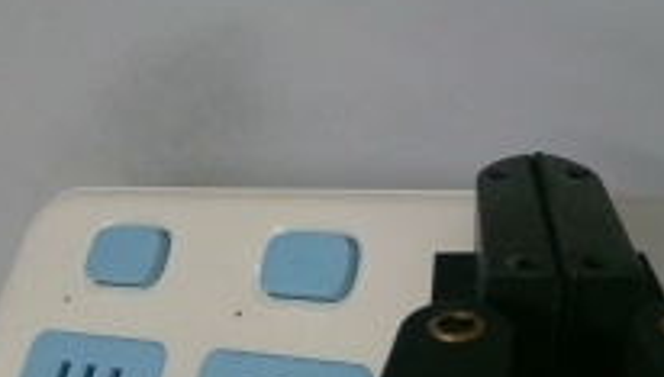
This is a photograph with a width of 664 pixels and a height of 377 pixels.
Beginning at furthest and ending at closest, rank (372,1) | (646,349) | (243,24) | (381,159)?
(243,24) > (372,1) > (381,159) > (646,349)

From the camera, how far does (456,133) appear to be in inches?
6.11

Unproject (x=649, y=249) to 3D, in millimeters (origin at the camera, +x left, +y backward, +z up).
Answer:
(-41, -86, -8)

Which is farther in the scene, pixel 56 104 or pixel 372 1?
pixel 56 104

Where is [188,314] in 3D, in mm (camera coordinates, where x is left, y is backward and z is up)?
(25, -135, -23)

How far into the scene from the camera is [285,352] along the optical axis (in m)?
0.122

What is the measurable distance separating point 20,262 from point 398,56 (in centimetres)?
9.5

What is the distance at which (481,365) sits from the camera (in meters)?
0.063

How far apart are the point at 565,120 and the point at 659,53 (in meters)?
0.025

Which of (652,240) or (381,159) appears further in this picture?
(381,159)

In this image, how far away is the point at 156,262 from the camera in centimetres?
14.3

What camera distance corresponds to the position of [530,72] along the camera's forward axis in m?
0.152

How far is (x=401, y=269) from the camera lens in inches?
4.62

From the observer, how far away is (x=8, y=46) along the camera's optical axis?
0.832 feet

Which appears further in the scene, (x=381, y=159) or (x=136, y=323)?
(x=381, y=159)

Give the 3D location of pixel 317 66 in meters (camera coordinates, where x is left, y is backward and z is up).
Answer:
(0.003, -0.183, 0.032)

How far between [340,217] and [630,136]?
6.1 centimetres

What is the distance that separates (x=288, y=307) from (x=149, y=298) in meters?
0.031

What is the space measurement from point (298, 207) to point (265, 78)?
68 millimetres

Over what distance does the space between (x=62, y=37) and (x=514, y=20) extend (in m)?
0.152

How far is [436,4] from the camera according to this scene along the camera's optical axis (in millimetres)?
172

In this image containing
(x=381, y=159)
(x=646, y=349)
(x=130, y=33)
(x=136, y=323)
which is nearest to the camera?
(x=646, y=349)

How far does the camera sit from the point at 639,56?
0.140 meters
